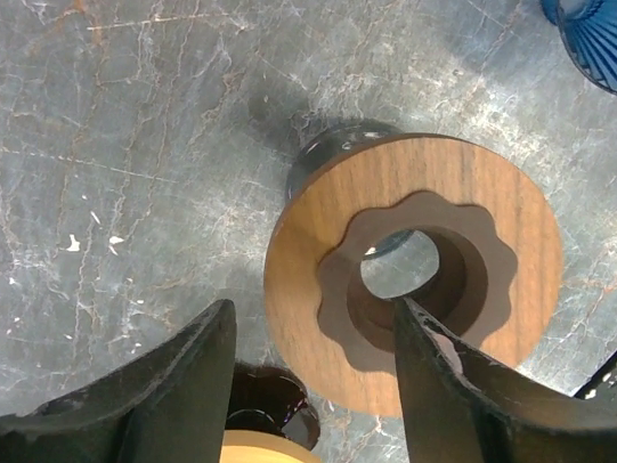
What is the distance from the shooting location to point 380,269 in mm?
313

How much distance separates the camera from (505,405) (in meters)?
0.07

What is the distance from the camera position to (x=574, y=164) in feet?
0.98

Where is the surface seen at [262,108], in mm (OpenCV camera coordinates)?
(-25, -68, 278)

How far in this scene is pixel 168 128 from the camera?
10.96 inches

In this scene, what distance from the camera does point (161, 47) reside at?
0.870ft

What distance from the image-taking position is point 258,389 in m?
0.32

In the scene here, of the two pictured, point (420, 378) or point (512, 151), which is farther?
point (512, 151)

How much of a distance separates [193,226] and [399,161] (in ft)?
0.59

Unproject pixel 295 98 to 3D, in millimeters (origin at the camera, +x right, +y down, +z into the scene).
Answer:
(-7, -74, 277)

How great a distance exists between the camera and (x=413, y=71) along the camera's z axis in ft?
0.91

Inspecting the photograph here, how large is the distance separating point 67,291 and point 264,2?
0.20m

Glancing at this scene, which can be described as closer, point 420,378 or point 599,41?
point 420,378

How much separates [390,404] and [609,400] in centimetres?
27.7

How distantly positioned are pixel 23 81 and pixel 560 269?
0.27 meters

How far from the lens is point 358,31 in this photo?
268 mm

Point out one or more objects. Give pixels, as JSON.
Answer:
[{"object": "glass vessel", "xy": [330, 147]}, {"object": "wooden ring", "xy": [512, 233]}]

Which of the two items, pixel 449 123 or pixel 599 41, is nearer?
pixel 599 41
